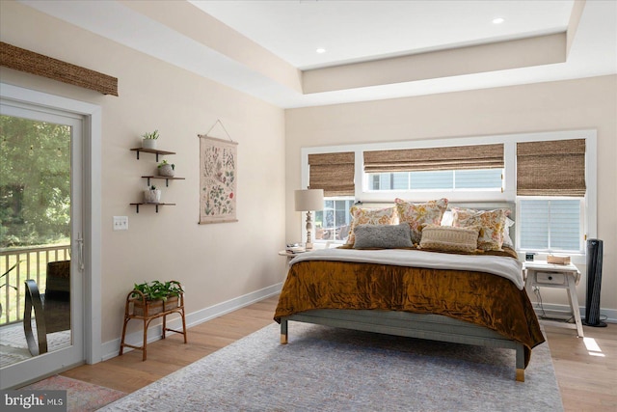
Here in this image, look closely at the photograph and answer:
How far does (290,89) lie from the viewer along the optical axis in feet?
16.8

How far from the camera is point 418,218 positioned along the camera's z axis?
4762mm

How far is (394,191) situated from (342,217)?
803mm

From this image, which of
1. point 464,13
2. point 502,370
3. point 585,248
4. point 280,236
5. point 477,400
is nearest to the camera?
point 477,400

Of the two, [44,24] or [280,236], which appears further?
[280,236]

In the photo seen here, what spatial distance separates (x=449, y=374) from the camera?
3.05 meters

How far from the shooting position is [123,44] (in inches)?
142

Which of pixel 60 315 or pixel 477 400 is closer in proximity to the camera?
pixel 477 400

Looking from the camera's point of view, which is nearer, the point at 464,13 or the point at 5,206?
the point at 5,206

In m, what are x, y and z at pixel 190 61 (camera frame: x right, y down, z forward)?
(-1.11, -1.36, 4.07)

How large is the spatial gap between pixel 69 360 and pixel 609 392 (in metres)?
3.75

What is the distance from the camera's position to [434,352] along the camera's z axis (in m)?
3.50

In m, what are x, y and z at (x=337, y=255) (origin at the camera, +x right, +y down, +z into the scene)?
(0.25, 0.42, 3.66)

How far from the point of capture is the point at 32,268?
3020 millimetres

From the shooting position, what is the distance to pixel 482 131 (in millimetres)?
5070

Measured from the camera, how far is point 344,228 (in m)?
5.88

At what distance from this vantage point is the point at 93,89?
10.8 ft

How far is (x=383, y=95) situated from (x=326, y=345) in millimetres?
3160

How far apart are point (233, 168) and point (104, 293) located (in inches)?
82.0

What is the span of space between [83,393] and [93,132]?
1865 millimetres

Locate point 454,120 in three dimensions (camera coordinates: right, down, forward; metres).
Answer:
(1.75, -1.03, 5.20)

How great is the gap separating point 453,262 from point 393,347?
3.04ft

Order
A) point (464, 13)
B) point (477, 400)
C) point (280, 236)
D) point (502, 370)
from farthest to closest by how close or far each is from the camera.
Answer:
point (280, 236) → point (464, 13) → point (502, 370) → point (477, 400)
